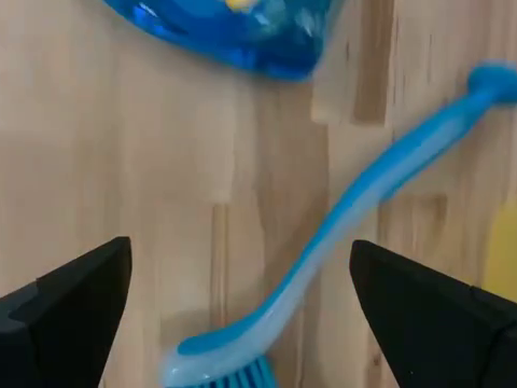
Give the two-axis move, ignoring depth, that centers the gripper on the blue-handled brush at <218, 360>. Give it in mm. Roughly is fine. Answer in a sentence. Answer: Depth aside, aligning with the blue-handled brush at <218, 360> needs a move of 10 millimeters left and 87 millimeters down.
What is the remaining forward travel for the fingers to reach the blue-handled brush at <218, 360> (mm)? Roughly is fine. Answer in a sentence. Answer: The forward distance from the fingertips along the tool axis to the blue-handled brush at <218, 360> is 46 millimeters.
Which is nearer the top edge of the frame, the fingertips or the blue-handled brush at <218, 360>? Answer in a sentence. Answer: The fingertips are closer to the top edge than the blue-handled brush at <218, 360>.
